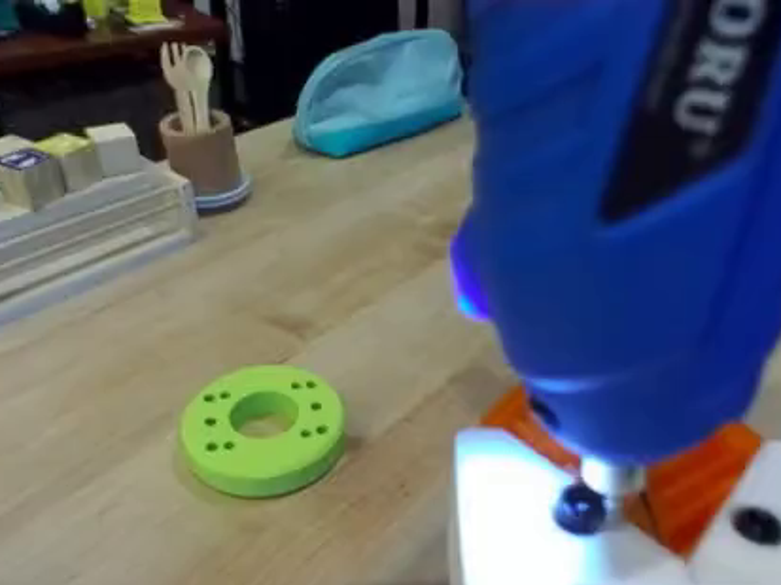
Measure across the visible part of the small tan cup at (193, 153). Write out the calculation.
True size ≈ 5.6 cm
Opposite edges: (169, 159), (236, 145)
Size in the image = √((236 - 169)² + (159 - 145)²) = 68 px
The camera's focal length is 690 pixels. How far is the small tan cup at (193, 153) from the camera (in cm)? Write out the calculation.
Depth = focal length · true size / size in the image = 690 · 5.6 / 68 = 56.8 cm
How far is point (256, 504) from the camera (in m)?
0.355
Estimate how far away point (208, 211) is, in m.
0.600
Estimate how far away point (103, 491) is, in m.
0.357
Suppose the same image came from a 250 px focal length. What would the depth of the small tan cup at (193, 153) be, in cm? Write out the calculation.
Depth = focal length · true size / size in the image = 250 · 5.6 / 68 = 20.6 cm
